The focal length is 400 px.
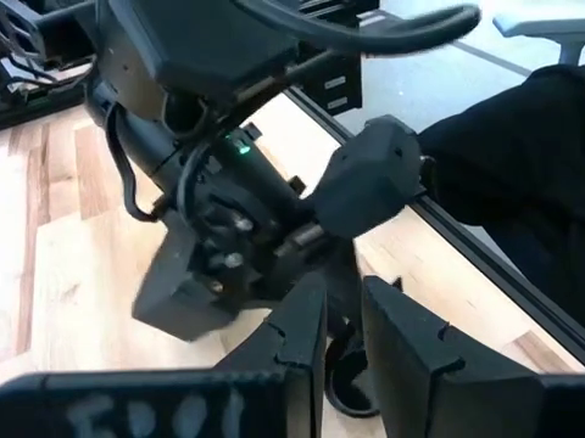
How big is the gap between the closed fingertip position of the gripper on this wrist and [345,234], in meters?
0.069

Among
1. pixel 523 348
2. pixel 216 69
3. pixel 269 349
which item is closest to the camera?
pixel 269 349

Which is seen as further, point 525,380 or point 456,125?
point 456,125

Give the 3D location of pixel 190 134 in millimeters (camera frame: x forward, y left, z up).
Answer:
(182, 46, 38)

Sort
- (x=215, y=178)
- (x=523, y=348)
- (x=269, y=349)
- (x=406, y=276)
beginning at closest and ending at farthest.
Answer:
(x=269, y=349) < (x=215, y=178) < (x=523, y=348) < (x=406, y=276)

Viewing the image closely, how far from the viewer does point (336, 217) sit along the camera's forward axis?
0.173 m

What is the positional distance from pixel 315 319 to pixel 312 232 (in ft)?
0.376

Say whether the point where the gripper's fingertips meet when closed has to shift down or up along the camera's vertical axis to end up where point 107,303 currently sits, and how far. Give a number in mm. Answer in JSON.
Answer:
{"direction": "down", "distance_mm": 48}

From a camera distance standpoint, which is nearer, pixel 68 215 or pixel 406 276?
pixel 406 276

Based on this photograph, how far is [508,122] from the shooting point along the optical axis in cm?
61.4

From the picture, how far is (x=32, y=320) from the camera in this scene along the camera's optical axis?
0.320m

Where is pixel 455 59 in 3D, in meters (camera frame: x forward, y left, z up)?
(2.304, -0.970, 0.955)

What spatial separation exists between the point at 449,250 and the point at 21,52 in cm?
29.2

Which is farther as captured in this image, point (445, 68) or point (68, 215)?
point (445, 68)

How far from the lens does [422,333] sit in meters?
0.070

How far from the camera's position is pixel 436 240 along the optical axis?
1.009 feet

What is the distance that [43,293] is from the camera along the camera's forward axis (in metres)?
0.341

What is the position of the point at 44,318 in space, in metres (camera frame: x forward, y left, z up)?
(0.320, 0.197, -0.079)

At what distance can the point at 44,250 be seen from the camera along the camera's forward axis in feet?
1.253

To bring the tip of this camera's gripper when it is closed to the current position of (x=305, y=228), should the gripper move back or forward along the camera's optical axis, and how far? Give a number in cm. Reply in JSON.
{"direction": "forward", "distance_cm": 8.5}

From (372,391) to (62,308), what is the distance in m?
0.253

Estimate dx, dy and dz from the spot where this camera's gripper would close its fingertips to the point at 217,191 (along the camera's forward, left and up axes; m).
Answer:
(0.080, 0.050, 0.033)

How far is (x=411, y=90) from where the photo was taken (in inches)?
83.25

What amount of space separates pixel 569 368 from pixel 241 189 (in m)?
0.216

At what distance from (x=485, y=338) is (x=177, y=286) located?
194mm

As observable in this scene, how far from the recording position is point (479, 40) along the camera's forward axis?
2424mm

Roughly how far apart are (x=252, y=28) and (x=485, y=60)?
2.525 m
